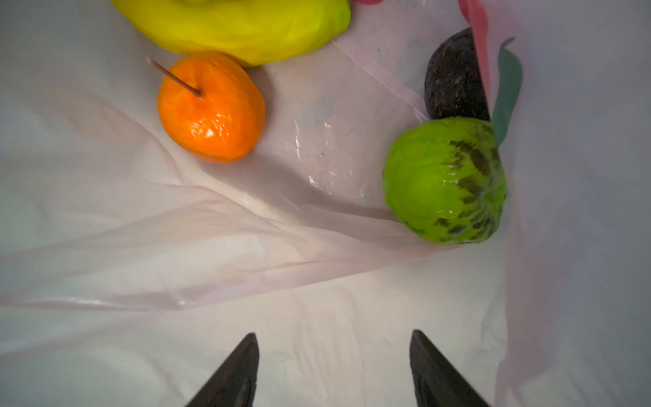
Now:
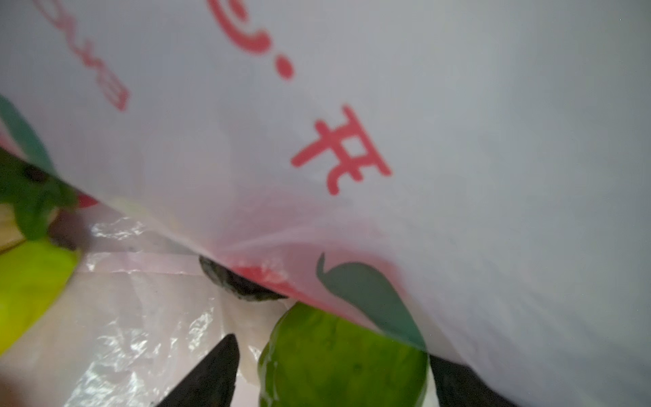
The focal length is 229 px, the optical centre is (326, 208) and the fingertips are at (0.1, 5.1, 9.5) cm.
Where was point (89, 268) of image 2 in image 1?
[338, 46]
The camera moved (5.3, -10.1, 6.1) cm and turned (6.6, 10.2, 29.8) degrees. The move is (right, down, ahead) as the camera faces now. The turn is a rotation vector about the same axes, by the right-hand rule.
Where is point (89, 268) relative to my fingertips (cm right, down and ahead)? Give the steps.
Match in image 1: (338, 46)
Lens distortion: small, but non-square pixels can throw off triangulation
Depth by eye ≈ 11.7 cm
Right of the camera ≈ -12.2 cm
Down from the camera ≈ 2.8 cm
Offset = (right, down, depth) - fingertips = (-12.2, 2.8, 11.7) - (0.1, 5.1, 9.5) = (-12.3, -2.3, 2.2) cm
Between the fingers? no
